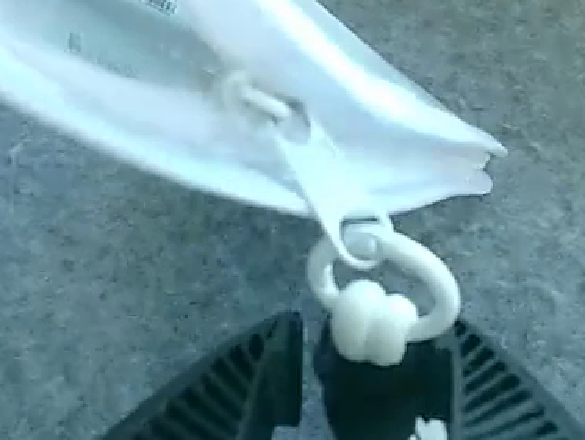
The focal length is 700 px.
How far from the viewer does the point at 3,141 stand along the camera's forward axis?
11.43 inches

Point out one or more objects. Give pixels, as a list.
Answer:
- slider (261, 105)

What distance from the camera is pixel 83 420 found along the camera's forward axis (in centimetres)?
22.1

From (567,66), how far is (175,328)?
0.694 ft

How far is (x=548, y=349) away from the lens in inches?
9.04

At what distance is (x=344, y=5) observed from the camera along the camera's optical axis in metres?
0.34

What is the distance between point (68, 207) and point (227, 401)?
0.18 metres

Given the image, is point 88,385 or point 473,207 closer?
point 88,385

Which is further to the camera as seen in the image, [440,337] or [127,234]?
[127,234]

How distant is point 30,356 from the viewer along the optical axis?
23.4 cm

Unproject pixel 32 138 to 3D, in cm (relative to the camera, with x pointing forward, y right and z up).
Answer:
(29.1, -10.3, 3.3)

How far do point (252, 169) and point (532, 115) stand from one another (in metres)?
0.20

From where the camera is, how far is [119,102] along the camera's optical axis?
0.12 meters

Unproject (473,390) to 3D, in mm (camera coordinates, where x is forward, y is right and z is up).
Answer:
(104, 27, -25)

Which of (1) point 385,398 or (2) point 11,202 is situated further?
(2) point 11,202

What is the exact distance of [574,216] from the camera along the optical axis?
0.863 feet

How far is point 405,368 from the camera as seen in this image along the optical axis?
0.12m

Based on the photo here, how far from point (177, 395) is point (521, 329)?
0.522 feet
